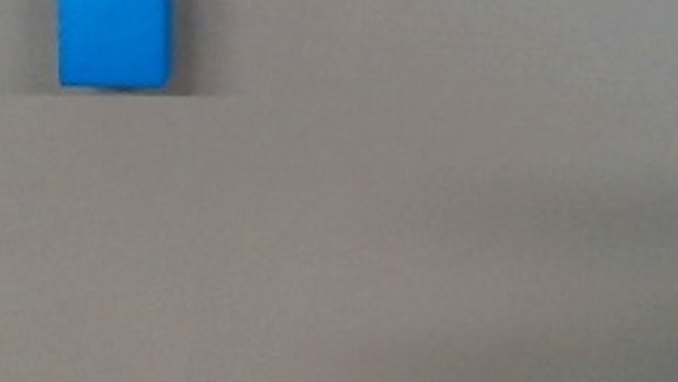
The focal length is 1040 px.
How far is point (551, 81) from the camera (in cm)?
53.0
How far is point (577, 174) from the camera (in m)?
0.54
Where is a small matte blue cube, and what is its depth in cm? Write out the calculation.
Location: (113, 20)
Edges: (60, 34), (172, 34)
Apparent size = 172 - 60 = 112 px
Real size ≈ 5.2 cm
Distance from the camera = focal length × real size / apparent size = 1040 × 5.2 / 112 = 48.3 cm
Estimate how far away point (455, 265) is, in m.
0.56
